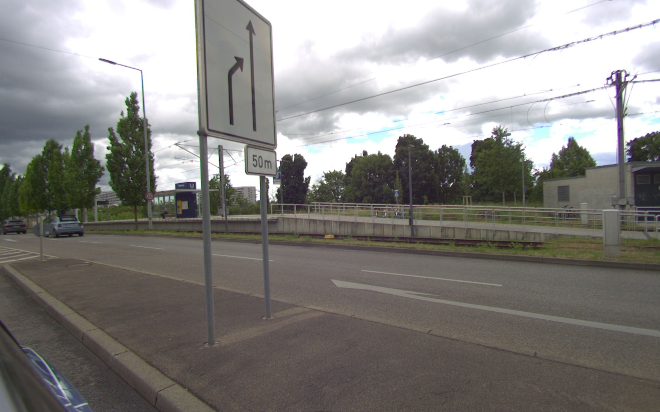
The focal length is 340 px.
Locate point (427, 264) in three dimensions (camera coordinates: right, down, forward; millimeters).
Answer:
(2632, 1503, 8808)

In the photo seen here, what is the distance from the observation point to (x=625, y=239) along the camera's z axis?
852cm

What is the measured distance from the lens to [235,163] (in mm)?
32302

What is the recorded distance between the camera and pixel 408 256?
33.6ft

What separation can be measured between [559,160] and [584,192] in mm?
17368

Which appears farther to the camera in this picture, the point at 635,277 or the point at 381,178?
the point at 381,178

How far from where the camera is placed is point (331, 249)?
1263 centimetres

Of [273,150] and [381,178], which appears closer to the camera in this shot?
[273,150]

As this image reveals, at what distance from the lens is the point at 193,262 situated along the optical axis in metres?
10.2

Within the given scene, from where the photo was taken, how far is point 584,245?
11.9m

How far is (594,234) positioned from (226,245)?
1504cm

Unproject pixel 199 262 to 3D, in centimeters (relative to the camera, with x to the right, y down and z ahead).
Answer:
(-372, 167, 1019)

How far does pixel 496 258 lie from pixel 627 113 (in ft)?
45.5

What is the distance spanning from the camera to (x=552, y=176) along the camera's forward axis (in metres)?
34.6

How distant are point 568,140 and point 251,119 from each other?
48401 millimetres

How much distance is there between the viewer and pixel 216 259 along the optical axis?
10833 millimetres

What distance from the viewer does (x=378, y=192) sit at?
43599mm

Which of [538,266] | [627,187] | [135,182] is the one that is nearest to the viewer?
[538,266]

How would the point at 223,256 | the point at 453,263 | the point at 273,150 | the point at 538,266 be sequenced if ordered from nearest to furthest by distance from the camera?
the point at 273,150 → the point at 538,266 → the point at 453,263 → the point at 223,256

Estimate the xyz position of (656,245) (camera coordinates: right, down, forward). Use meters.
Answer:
(11.06, 1.34, 11.45)

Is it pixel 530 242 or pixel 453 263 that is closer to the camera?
pixel 453 263

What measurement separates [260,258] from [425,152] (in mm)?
37315

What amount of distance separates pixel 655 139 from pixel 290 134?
178 ft
